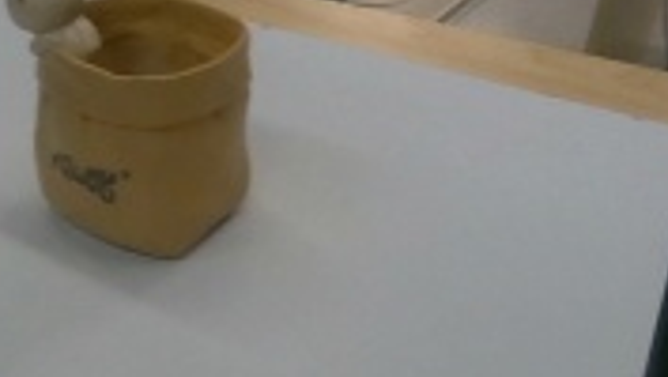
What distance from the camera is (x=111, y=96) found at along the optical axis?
0.27 metres

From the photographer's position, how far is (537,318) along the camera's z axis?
297mm

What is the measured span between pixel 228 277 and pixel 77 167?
6.9 cm

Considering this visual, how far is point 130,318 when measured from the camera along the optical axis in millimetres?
280

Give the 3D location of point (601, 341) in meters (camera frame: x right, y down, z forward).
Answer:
(0.087, 0.051, 0.289)

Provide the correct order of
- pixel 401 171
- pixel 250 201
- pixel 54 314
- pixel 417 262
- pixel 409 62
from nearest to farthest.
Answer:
1. pixel 54 314
2. pixel 417 262
3. pixel 250 201
4. pixel 401 171
5. pixel 409 62

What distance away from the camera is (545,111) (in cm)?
42.2

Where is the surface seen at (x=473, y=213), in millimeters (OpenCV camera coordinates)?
(55, 11, 348)

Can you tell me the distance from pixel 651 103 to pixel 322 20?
0.20 meters

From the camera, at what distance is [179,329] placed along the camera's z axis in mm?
277

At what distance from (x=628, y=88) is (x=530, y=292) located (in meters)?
0.22

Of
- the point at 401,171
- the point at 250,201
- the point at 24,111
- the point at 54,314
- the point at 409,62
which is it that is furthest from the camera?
the point at 409,62

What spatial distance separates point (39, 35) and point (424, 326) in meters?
0.17

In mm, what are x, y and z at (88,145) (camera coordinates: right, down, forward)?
(-87, -16, 285)

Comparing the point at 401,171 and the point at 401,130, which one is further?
the point at 401,130

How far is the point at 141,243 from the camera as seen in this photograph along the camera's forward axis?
302 mm

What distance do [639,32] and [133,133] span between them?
1.78 metres

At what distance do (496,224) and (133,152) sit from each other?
148 millimetres

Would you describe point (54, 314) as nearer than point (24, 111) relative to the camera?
Yes

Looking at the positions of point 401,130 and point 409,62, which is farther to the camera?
point 409,62

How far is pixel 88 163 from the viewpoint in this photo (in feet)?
0.95

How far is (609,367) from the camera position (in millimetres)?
279

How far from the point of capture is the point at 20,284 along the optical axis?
291mm
